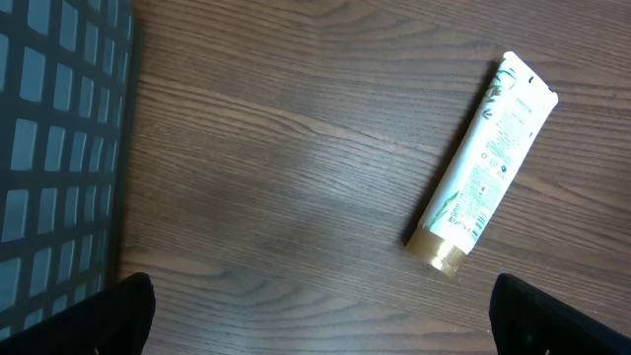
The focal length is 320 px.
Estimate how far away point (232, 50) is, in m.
0.309
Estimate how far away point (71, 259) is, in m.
0.216
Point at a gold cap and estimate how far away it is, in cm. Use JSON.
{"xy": [432, 249], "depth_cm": 27.5}
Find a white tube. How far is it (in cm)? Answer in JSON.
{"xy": [520, 102], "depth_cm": 28.5}
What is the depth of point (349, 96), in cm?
31.3
